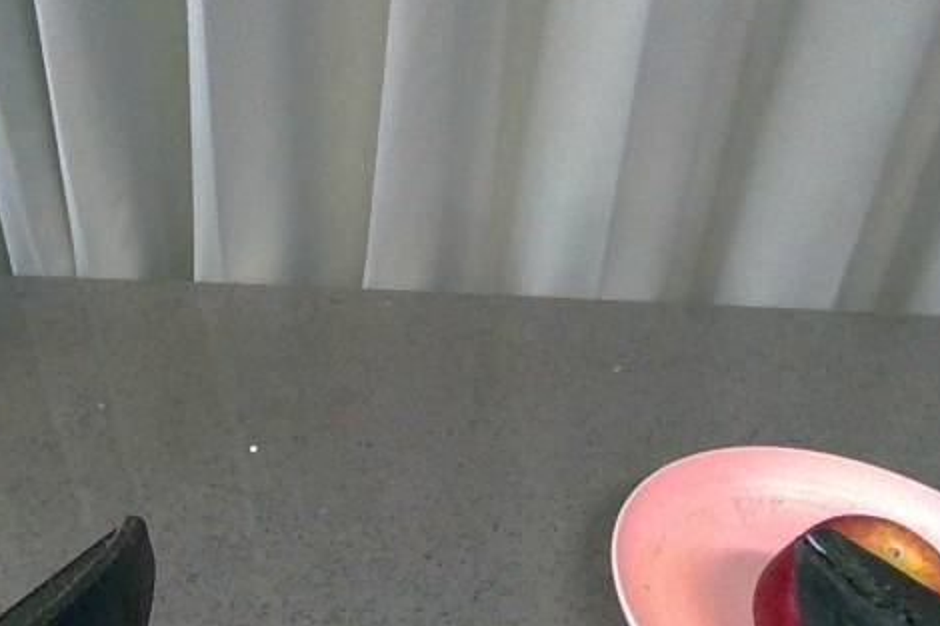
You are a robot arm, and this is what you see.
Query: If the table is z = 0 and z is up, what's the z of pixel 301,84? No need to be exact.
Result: approximately 7 inches
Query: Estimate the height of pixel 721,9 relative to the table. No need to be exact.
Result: approximately 10 inches
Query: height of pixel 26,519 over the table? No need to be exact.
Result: approximately 0 inches
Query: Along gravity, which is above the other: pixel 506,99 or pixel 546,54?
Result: pixel 546,54
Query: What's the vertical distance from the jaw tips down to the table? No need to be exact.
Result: approximately 10 inches
